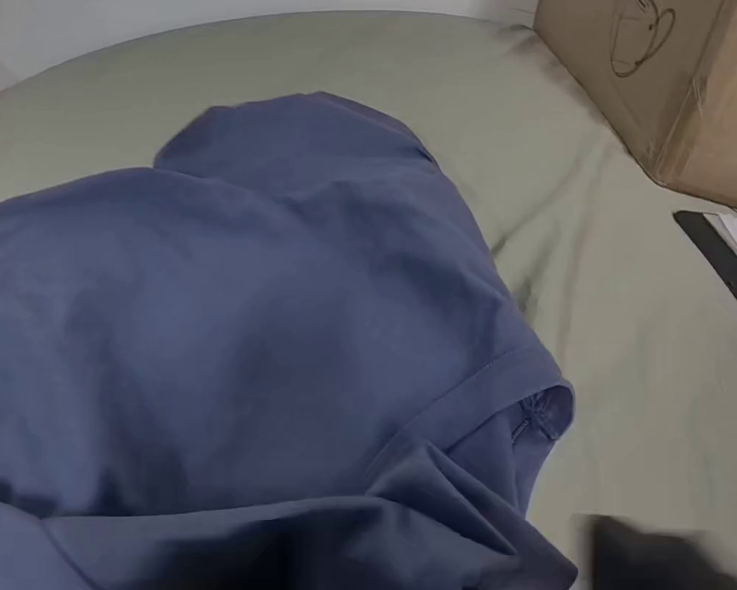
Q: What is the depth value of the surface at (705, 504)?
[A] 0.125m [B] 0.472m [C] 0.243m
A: A
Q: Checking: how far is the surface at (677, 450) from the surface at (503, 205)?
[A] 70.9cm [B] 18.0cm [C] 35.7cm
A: B
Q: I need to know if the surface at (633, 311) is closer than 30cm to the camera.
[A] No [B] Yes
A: B
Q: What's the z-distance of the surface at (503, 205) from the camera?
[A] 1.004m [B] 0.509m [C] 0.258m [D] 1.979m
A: C
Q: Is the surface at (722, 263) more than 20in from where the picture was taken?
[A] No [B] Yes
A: A
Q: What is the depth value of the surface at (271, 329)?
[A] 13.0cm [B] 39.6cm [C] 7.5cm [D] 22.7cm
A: D
